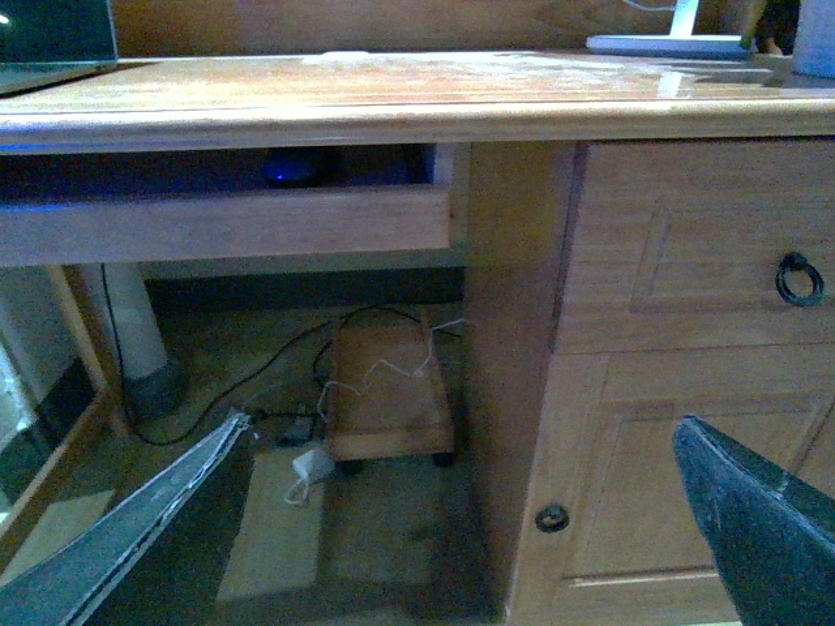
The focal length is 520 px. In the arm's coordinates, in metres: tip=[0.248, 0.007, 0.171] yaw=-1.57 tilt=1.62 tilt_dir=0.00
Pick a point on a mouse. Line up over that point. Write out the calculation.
Mouse: pixel (294, 168)
Where the gripper would land: (458, 435)
Gap right in the picture ≈ -0.102 m
Gap up in the picture ≈ 0.318 m
Picture right, in the arm's axes = (cos(yaw), sin(yaw)) = (cos(-1.57), sin(-1.57)) = (0.001, -1.000)
Picture up, in the arm's axes = (-sin(yaw), cos(yaw)) = (1.000, 0.001)
Move = gap right × picture right + gap up × picture up = -0.102 × (0.001, -1.000) + 0.318 × (1.000, 0.001) = (0.318, 0.102) m
Target = tip + move = (0.248, 0.007) + (0.318, 0.102) = (0.566, 0.109) m
Length of the move = √(0.318² + 0.102²) = 0.334 m
Lined up before moving (within 0.02 m)? 0.334 ≥ 0.02, so no
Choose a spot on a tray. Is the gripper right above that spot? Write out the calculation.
Tray: pixel (223, 222)
Where the gripper would land: (458, 435)
Gap right in the picture ≈ -0.154 m
Gap up in the picture ≈ 0.294 m
Picture right, in the arm's axes = (cos(yaw), sin(yaw)) = (cos(-1.57), sin(-1.57)) = (0.001, -1.000)
Picture up, in the arm's axes = (-sin(yaw), cos(yaw)) = (1.000, 0.001)
Move = gap right × picture right + gap up × picture up = -0.154 × (0.001, -1.000) + 0.294 × (1.000, 0.001) = (0.294, 0.154) m
Target = tip + move = (0.248, 0.007) + (0.294, 0.154) = (0.542, 0.161) m
Length of the move = √(0.294² + 0.154²) = 0.332 m
Lined up (within 0.02 m)? 0.332 ≥ 0.02, so no
